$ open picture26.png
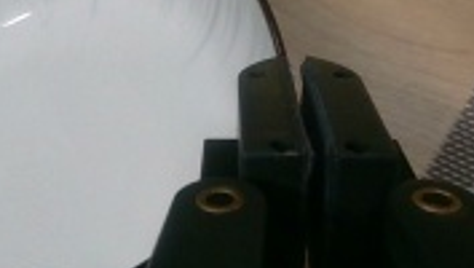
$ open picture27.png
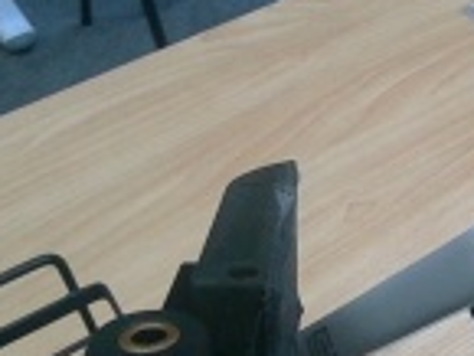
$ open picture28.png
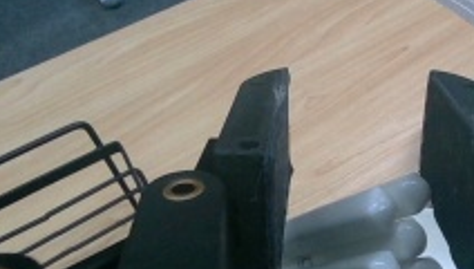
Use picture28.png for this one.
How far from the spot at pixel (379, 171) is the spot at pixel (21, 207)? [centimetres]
Around 25.4 centimeters.
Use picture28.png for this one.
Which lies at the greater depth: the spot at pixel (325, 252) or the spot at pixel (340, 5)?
The spot at pixel (340, 5), I'd say.
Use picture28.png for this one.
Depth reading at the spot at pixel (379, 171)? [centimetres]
Roughly 33.6 centimeters from the viewpoint.
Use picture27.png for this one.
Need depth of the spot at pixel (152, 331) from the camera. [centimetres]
Somewhere near 7.4 centimeters.
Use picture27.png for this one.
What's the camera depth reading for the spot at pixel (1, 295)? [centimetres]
The spot at pixel (1, 295) sits about 36.6 centimeters away.
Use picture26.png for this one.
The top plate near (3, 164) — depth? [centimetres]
That's 19.4 centimeters.
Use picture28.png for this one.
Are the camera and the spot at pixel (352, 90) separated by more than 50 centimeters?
No
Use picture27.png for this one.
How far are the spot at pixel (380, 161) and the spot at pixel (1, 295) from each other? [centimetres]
Around 21.2 centimeters.
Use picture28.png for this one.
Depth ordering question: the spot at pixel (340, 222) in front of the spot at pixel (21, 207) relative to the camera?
Yes
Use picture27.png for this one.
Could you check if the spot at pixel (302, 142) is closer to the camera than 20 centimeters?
No
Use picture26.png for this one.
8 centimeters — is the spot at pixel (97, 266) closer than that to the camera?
No
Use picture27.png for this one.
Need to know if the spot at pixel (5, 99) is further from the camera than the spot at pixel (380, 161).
Yes
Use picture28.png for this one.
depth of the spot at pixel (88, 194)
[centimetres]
It's roughly 35.0 centimeters from the lens.
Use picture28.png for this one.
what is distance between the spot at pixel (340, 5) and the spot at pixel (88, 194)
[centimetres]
27.9 centimeters
